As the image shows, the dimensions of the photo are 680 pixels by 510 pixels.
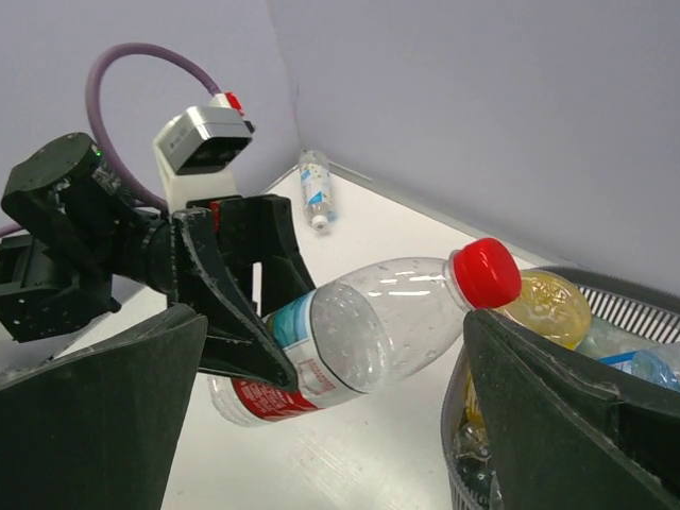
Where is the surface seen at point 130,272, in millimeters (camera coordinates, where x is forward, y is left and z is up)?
(328, 150, -13)

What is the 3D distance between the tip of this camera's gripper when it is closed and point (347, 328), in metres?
0.099

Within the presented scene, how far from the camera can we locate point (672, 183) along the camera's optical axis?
1.957 ft

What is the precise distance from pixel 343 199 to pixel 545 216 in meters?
0.402

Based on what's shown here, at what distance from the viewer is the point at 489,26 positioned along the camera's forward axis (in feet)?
2.072

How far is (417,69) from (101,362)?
0.764m

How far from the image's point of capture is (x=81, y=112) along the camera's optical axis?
0.722m

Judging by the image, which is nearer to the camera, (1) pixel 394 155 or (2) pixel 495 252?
(2) pixel 495 252

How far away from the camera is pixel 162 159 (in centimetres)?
28.5

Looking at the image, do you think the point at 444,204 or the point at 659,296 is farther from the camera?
the point at 444,204

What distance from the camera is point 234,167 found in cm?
98.9

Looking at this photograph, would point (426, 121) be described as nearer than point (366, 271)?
No

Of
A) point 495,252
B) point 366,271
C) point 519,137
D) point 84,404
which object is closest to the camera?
point 84,404

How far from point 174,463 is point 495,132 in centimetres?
69.8

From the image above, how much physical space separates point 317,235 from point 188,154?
25.48 inches

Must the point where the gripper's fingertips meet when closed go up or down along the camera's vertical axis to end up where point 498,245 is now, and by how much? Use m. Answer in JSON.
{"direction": "up", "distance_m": 0.022}

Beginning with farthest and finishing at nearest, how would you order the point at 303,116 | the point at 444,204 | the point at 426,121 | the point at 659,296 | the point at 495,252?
1. the point at 303,116
2. the point at 444,204
3. the point at 426,121
4. the point at 659,296
5. the point at 495,252

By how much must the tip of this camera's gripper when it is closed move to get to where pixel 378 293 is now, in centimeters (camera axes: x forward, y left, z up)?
(9.1, -2.3, -0.3)

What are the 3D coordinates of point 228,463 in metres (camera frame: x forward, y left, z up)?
(0.642, 0.156, -0.293)

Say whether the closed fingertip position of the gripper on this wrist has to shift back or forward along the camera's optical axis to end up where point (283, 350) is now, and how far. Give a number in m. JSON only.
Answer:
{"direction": "forward", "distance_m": 0.117}

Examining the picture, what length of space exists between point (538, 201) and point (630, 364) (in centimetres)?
54.0

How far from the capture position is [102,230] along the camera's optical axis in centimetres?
31.2

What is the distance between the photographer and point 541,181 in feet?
2.398

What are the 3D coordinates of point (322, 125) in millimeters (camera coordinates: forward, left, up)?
(1016, 39, 287)

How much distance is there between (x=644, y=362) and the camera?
268mm

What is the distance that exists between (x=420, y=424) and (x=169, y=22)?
2.482ft

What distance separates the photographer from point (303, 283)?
32.2 centimetres
